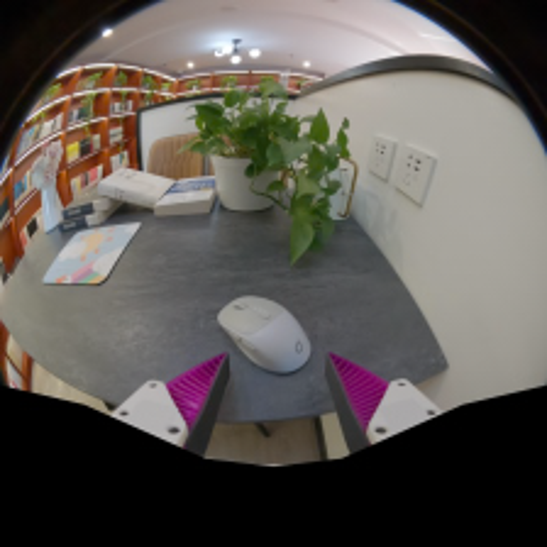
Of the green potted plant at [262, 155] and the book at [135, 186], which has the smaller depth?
green potted plant
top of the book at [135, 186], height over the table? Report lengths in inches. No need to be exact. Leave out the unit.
4
